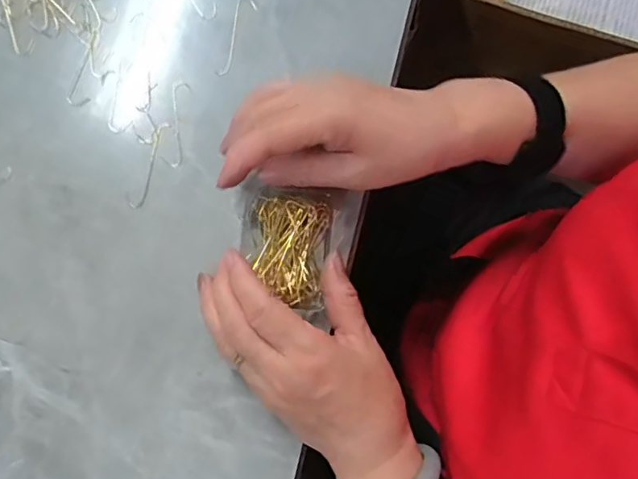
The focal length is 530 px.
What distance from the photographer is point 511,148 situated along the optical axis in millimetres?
327

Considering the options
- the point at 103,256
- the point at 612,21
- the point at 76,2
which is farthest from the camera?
the point at 612,21

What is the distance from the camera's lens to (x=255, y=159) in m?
0.293

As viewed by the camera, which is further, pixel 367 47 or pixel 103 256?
pixel 367 47

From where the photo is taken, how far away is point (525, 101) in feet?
1.047

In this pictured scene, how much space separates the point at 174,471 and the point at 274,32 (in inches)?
12.10

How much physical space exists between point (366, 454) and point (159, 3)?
0.344 metres

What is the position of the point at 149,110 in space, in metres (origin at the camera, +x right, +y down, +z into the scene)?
(-0.120, -0.091, 0.369)

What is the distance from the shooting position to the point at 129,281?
0.344 meters

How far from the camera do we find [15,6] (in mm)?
384

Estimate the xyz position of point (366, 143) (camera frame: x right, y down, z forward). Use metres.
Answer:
(0.025, -0.052, 0.289)

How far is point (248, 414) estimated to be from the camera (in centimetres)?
32.9

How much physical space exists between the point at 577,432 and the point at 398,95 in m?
0.193

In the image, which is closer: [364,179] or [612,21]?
[364,179]

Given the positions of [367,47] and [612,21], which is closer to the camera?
[367,47]

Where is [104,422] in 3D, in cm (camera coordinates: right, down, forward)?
(-13.5, 11.5, 32.5)

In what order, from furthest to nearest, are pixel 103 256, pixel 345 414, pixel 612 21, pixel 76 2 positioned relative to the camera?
pixel 612 21
pixel 76 2
pixel 103 256
pixel 345 414

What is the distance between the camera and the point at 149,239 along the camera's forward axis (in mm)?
350

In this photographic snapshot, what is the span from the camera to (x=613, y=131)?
338 millimetres

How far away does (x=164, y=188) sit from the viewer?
357 millimetres

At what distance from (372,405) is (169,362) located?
0.436 ft

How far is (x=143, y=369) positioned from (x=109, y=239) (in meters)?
0.090

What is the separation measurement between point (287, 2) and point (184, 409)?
0.974ft
